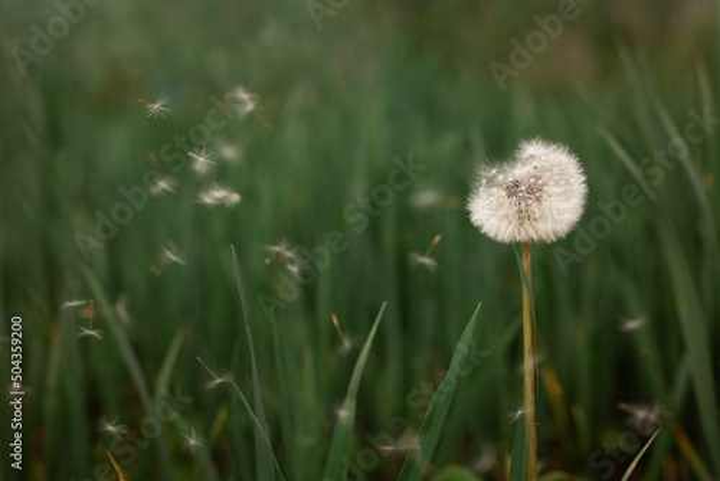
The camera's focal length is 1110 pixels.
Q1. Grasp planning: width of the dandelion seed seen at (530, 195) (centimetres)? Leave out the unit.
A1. 4.4

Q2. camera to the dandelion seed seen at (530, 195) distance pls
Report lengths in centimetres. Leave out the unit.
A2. 40.1

